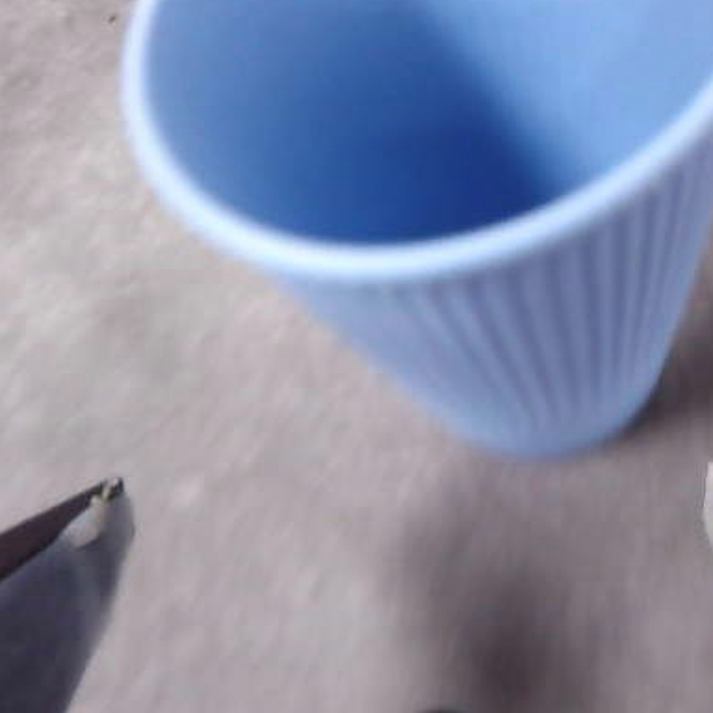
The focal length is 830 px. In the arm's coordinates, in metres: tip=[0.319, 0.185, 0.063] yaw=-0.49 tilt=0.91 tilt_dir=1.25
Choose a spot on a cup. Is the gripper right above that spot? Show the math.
Cup: pixel (452, 112)
Going straight down, the gripper lands at: (471, 578)
Error right in the image ≈ 0.005 m, after correcting for the viewing angle (in raw pixels, the point is left of the landing spot)
Error up in the image ≈ 0.078 m
Image right, in the arm's axes = (cos(yaw), sin(yaw)) = (cos(-0.49), sin(-0.49)) = (0.882, -0.471)
Image up, in the arm's axes = (-sin(yaw), cos(yaw)) = (0.471, 0.882)
Move = error right × image right + error up × image up = 0.005 × (0.882, -0.471) + 0.078 × (0.471, 0.882) = (0.041, 0.066) m
Target = tip + move = (0.319, 0.185) + (0.041, 0.066) = (0.360, 0.251) m
Length of the move = √(0.041² + 0.066²) = 0.078 m
Lined up (within 0.02 m)? 0.078 ≥ 0.02, so no
